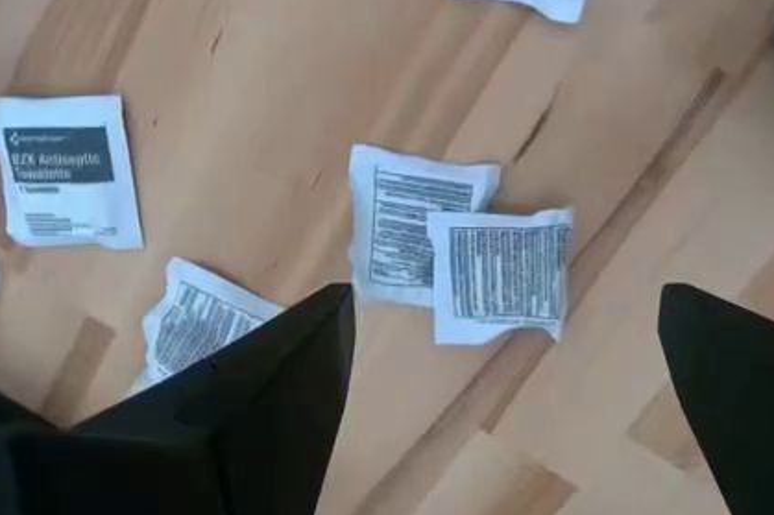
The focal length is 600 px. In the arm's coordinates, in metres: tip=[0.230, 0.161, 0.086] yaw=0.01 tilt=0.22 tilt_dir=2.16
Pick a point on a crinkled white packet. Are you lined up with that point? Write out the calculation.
Crinkled white packet: at (501, 253)
Going straight down, the gripper lands at: (524, 220)
Gap right in the picture ≈ -0.008 m
Gap up in the picture ≈ -0.011 m
Picture right, in the arm's axes = (cos(yaw), sin(yaw)) = (cos(0.01), sin(0.01)) = (1.000, 0.010)
Picture up, in the arm's axes = (-sin(yaw), cos(yaw)) = (-0.010, 1.000)
Move = gap right · picture right + gap up · picture up = -0.008 · (1.000, 0.010) + (-0.011) · (-0.010, 1.000) = (-0.008, -0.011) m
New position = tip + move = (0.230, 0.161) + (-0.008, -0.011) = (0.222, 0.150) m
Distance to move = √((-0.008)² + (-0.011)²) = 0.014 m
Lined up (within 0.02 m)? 0.014 < 0.02, so yes
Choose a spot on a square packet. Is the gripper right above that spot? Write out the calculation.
Square packet: at (407, 187)
Going straight down, the gripper lands at: (524, 220)
Gap right in the picture ≈ -0.041 m
Gap up in the picture ≈ 0.011 m
Picture right, in the arm's axes = (cos(yaw), sin(yaw)) = (cos(0.01), sin(0.01)) = (1.000, 0.010)
Picture up, in the arm's axes = (-sin(yaw), cos(yaw)) = (-0.010, 1.000)
Move = gap right · picture right + gap up · picture up = -0.041 · (1.000, 0.010) + 0.011 · (-0.010, 1.000) = (-0.041, 0.011) m
New position = tip + move = (0.230, 0.161) + (-0.041, 0.011) = (0.189, 0.172) m
Distance to move = √((-0.041)² + 0.011²) = 0.042 m
Lined up (within 0.02 m)? 0.042 ≥ 0.02, so no
